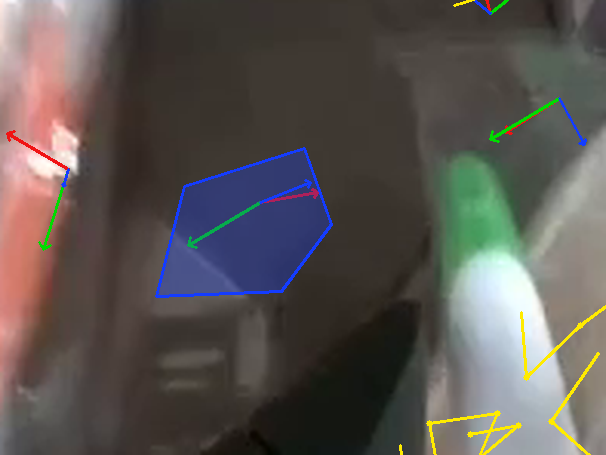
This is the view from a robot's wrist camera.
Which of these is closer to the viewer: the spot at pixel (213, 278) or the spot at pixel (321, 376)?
spot at pixel (321, 376)
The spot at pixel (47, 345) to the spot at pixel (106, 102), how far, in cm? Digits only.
4.2
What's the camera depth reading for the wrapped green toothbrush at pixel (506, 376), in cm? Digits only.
10.2
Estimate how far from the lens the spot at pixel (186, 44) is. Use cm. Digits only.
17.6
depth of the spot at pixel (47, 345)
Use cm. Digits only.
17.4
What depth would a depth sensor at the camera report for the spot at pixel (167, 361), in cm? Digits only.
17.4
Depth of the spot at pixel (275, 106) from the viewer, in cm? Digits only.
17.4
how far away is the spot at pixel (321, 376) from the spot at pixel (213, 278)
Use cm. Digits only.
9.0
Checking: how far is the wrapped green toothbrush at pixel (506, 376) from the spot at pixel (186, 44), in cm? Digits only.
9.7
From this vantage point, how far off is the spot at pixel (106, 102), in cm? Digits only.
17.7
